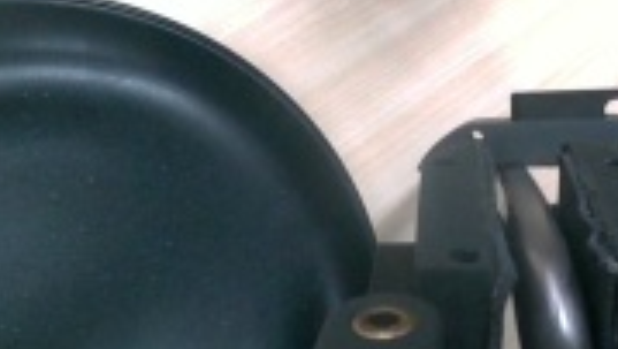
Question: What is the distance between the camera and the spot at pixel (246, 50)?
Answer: Close to 29.8cm.

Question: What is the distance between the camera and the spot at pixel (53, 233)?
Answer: Close to 24.9cm.

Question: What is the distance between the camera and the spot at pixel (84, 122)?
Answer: Close to 25.2cm.

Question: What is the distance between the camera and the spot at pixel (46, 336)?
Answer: Close to 24.6cm.

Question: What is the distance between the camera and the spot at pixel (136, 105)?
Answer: Close to 25.7cm.

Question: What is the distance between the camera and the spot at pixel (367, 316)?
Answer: Close to 7.3cm.

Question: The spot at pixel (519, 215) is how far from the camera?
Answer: Depth: 9.2cm.

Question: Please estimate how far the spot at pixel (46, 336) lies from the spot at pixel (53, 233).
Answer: About 3.1cm apart.

